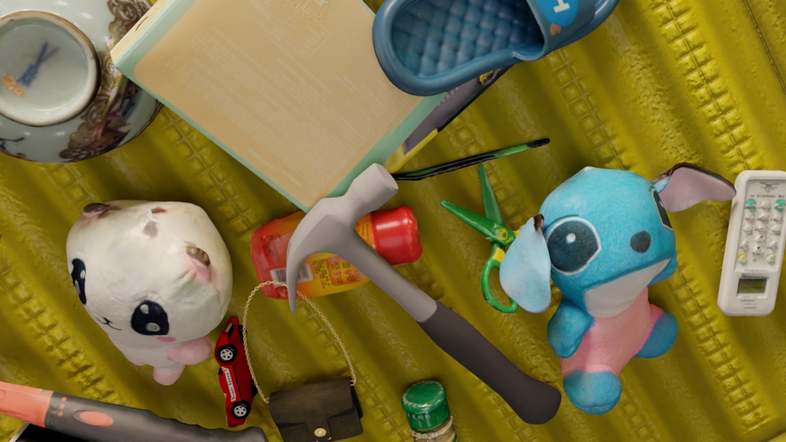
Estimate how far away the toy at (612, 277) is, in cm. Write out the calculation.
Edges: (689, 162), (577, 407)
Real size: about 22.2 cm
Size in pixels = sqrt((689 - 577)^2 + (407 - 162)^2) = 269 px
Focal length: about 700 px
Depth = focal length * real size / size in pixels = 700 * 22.2 / 269 = 57.8 cm
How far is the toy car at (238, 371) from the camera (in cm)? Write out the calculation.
Edges: (227, 323), (245, 421)
Real size: about 8.6 cm
Size in pixels = sqrt((245 - 227)^2 + (421 - 323)^2) = 100 px
Depth = focal length * real size / size in pixels = 700 * 8.6 / 100 = 60.2 cm
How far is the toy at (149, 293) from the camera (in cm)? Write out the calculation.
Edges: (162, 201), (162, 385)
Real size: about 14.7 cm
Size in pixels = 385 - 201 = 184 px
Depth = focal length * real size / size in pixels = 700 * 14.7 / 184 = 55.9 cm
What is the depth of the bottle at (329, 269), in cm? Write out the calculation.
Edges: (251, 258), (421, 246)
Real size: about 14.1 cm
Size in pixels = sqrt((421 - 251)^2 + (258 - 246)^2) = 170 px
Depth = focal length * real size / size in pixels = 700 * 14.1 / 170 = 58.1 cm
